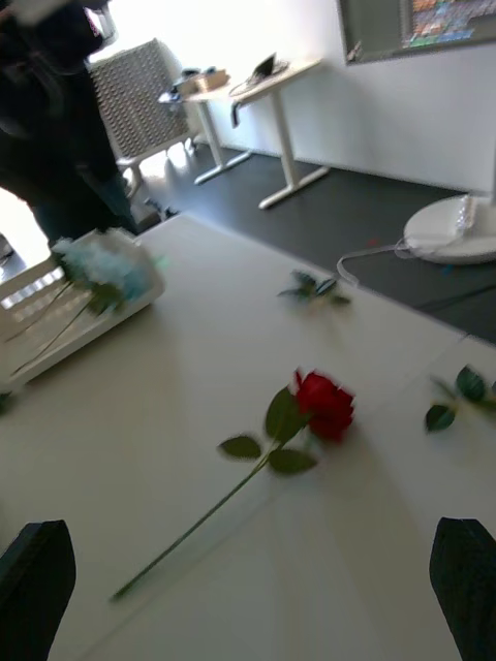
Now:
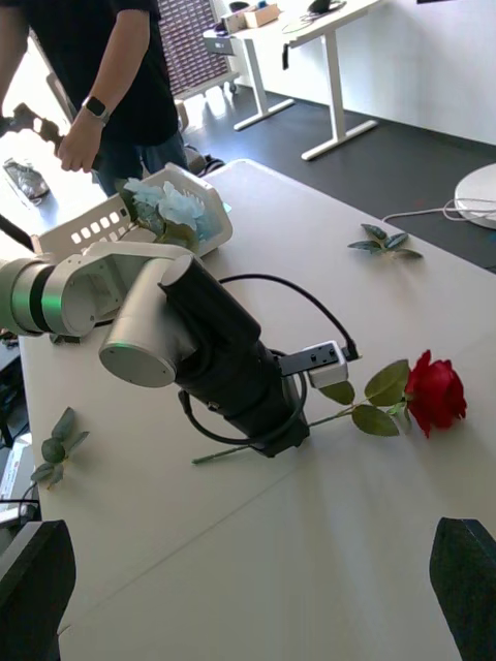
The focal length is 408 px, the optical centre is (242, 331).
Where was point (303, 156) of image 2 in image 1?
[260, 205]
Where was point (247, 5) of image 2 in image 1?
[197, 73]
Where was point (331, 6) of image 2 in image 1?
[274, 70]
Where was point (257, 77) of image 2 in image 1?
[213, 135]
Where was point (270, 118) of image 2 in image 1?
[229, 171]
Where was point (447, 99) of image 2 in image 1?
[390, 146]
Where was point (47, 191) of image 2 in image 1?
[11, 252]
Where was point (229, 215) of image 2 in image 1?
[164, 270]
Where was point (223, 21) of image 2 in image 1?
[175, 87]
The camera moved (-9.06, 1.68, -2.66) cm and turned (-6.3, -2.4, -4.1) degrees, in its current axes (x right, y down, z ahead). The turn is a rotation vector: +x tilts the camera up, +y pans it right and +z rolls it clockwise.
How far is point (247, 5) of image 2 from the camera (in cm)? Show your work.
In image 1: (197, 73)
Lens distortion: too large to triangulate
Depth ≈ 277.3 cm
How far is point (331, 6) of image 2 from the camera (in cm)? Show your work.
In image 1: (274, 70)
Lens distortion: too large to triangulate
Depth ≈ 235.6 cm
